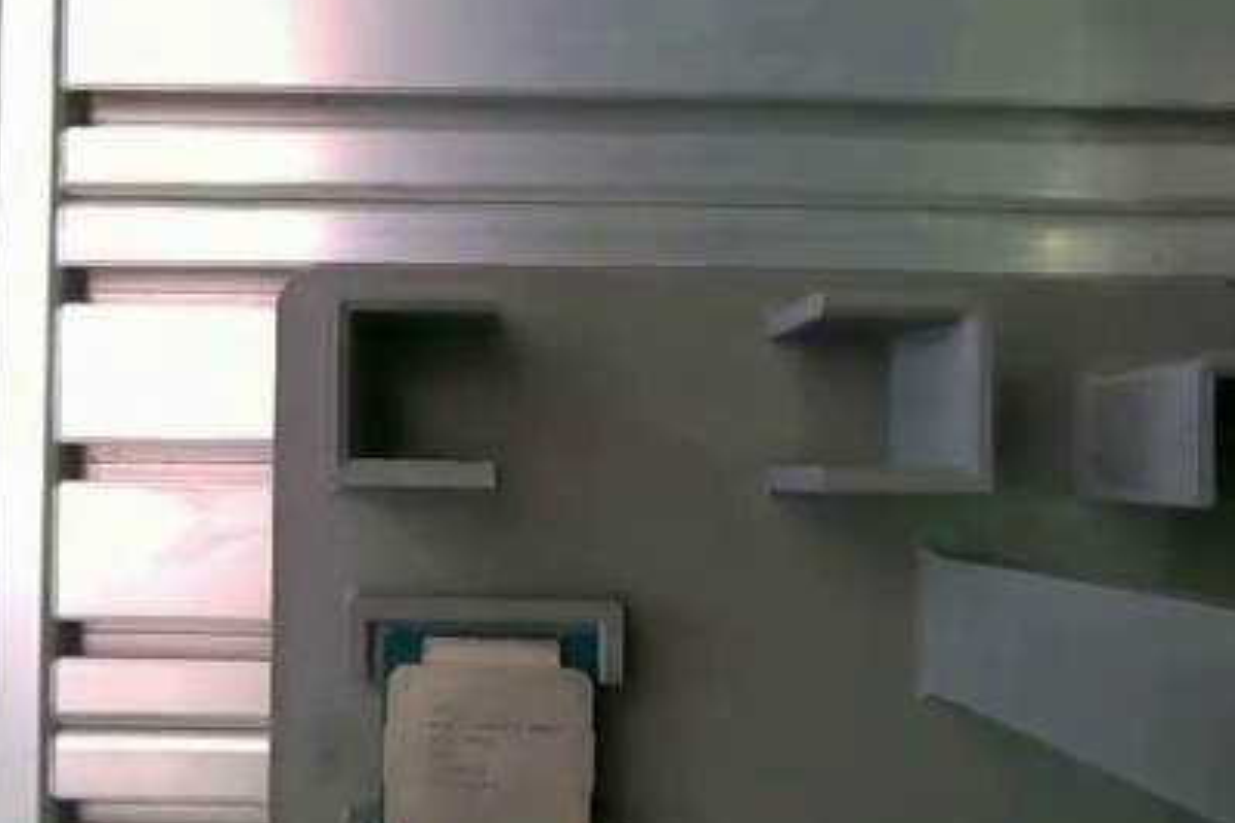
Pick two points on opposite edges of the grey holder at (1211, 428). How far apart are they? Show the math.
Actual span ≈ 2.8 cm
Opposite edges: (1214, 357), (1214, 505)
Span in pixels = 505 − 357 = 148 px
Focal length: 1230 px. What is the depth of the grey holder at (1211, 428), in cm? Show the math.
Distance from the camera = focal length × actual span ÷ span in pixels = 1230 × 2.8 ÷ 148 = 23.3 cm
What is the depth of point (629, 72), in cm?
27.7
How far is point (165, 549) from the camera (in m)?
0.276
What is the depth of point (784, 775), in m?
0.268
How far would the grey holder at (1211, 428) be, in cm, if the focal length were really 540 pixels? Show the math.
Distance from the camera = focal length × actual span ÷ span in pixels = 540 × 2.8 ÷ 148 = 10.2 cm
